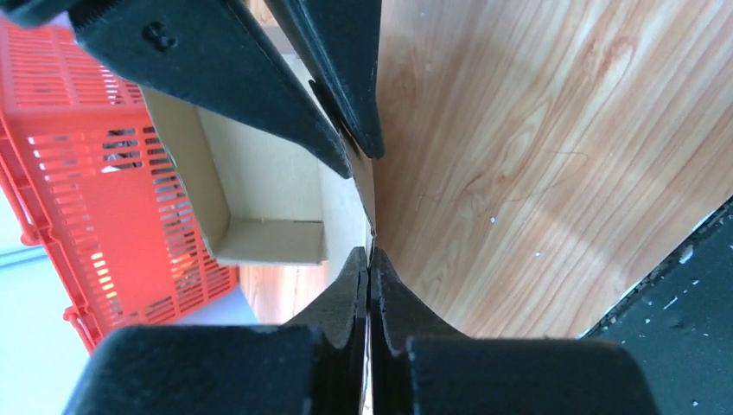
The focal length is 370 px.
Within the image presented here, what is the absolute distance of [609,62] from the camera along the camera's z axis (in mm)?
139

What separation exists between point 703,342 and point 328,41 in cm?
16.6

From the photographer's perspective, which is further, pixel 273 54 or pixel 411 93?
pixel 411 93

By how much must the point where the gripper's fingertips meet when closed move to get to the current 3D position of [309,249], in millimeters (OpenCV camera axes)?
(-55, 16, 178)

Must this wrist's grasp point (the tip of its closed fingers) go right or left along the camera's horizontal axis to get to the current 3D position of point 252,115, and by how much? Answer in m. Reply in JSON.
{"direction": "left", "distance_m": 0.026}

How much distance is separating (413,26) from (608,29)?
0.10m

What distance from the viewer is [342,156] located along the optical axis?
11.2 centimetres

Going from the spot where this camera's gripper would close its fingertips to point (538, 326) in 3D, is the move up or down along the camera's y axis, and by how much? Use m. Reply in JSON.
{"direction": "down", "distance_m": 0.043}

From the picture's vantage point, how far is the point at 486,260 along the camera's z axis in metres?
0.21

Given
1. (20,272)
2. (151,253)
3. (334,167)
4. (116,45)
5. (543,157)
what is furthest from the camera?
(20,272)

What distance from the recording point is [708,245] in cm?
12.9

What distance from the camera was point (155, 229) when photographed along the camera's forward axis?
0.52 m

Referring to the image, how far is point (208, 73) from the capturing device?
7.1 cm

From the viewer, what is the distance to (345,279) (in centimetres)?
10.8

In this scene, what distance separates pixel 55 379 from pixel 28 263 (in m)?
0.28

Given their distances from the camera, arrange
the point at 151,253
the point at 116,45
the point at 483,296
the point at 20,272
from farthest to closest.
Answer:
the point at 20,272, the point at 151,253, the point at 483,296, the point at 116,45

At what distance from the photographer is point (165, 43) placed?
6.4 centimetres

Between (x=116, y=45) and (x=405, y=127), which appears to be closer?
(x=116, y=45)

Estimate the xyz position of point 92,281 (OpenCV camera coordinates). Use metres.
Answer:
(-0.376, 0.094, 0.494)

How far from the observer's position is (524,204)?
184 mm

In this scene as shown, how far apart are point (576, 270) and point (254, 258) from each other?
248 mm

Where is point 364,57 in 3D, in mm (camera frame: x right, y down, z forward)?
(-2, -36, 86)

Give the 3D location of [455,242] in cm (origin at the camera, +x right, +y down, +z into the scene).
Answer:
(5.0, 1.9, 22.8)

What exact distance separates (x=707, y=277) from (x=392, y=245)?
0.18m

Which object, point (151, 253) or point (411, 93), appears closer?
point (411, 93)

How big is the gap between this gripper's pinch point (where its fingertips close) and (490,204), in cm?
8.4

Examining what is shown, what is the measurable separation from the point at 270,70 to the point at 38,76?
1.675 ft
